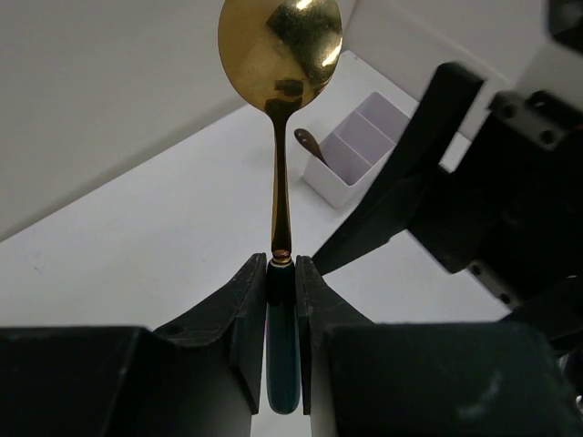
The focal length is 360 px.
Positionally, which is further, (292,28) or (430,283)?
(430,283)

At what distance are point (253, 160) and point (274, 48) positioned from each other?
1.759ft

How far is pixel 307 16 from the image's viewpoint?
116 millimetres

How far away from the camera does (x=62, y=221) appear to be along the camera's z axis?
20.22 inches

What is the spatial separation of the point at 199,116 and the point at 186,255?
0.27 meters

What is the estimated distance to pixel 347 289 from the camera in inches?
22.14

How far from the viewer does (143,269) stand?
1.662 feet

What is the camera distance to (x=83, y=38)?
1.241 ft

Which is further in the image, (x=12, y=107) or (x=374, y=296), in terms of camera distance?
(x=374, y=296)

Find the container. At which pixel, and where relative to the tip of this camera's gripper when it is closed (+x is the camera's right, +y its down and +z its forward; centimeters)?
(333, 188), offset (7.3, -7.6, 45.2)

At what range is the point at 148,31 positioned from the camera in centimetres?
43.4

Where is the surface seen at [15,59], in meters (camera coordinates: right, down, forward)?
(-0.270, -0.159, 0.343)

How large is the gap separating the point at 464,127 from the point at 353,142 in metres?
0.33

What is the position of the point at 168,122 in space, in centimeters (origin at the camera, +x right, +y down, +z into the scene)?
(-20.9, -16.9, 59.1)

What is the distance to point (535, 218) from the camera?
0.16 metres

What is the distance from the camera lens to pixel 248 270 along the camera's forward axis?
0.399ft

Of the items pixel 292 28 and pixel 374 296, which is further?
pixel 374 296

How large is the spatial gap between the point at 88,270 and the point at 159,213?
12.8cm

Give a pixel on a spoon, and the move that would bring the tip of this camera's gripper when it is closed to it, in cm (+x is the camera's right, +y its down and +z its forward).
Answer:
(280, 45), offset (0.1, -7.5, -3.2)
